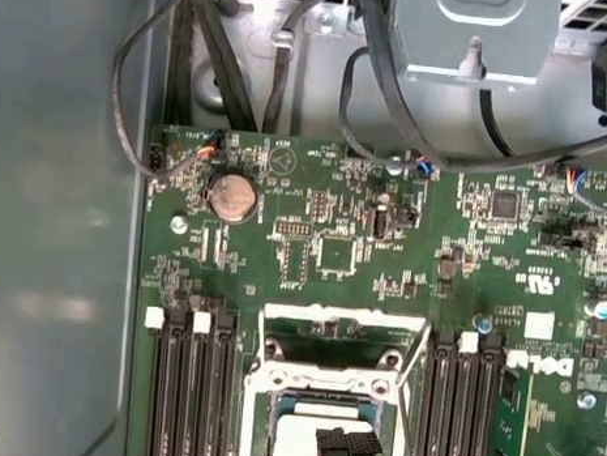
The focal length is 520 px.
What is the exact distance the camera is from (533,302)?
0.765 feet

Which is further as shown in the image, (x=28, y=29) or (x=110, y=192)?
(x=110, y=192)

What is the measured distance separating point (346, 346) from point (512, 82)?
0.133 meters

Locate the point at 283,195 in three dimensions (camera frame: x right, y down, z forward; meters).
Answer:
(-0.009, -0.015, 0.235)

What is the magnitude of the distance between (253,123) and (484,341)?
0.145 m

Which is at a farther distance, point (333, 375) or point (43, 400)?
point (333, 375)

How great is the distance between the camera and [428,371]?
23.0 cm

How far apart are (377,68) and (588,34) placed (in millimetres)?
139

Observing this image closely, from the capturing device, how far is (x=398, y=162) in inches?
9.05

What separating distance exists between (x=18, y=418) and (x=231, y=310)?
0.333 feet

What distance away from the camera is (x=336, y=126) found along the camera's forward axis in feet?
0.817

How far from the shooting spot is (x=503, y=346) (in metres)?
0.226

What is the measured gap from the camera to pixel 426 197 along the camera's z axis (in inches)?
9.20

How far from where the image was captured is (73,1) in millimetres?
161

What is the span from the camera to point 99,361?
20.6 centimetres

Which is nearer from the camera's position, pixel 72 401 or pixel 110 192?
pixel 72 401

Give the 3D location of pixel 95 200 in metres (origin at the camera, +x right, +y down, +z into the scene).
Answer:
(-0.075, -0.010, 0.189)

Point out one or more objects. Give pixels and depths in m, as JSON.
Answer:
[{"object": "round coin battery", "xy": [234, 196], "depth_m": 0.229}]
